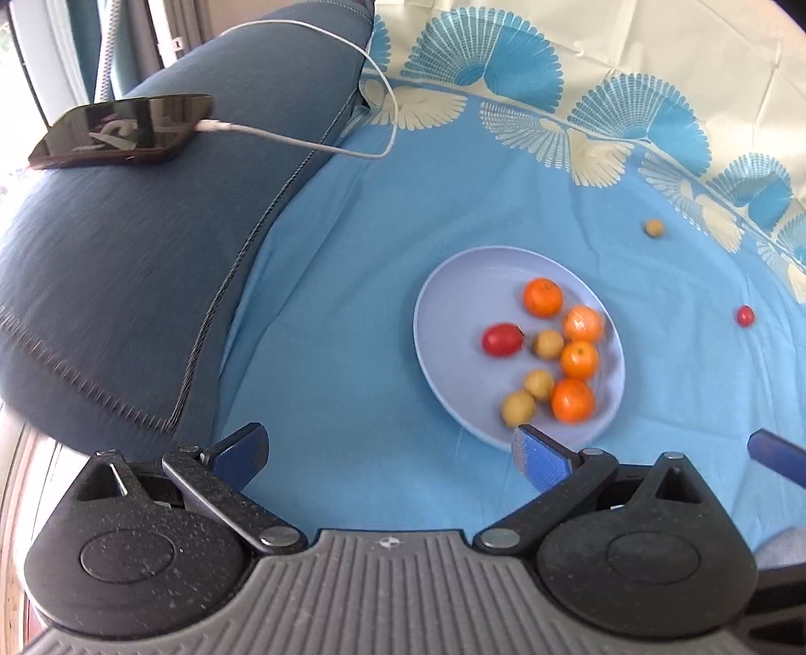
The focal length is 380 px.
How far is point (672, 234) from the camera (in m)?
0.42
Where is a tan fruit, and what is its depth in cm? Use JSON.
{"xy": [549, 342], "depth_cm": 30.4}
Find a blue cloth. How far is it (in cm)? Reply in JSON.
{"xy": [320, 362], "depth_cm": 29.8}
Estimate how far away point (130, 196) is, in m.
0.18
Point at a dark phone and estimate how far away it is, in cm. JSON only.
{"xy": [132, 130], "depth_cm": 18.6}
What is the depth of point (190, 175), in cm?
21.5
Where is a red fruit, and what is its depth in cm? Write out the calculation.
Location: (502, 339)
Edges: (502, 323), (502, 356)
Apparent span = 356 - 323 = 33 px
Actual span ≈ 2.8 cm
Distance = focal length × actual span / apparent span = 380 × 2.8 / 33 = 32.2 cm
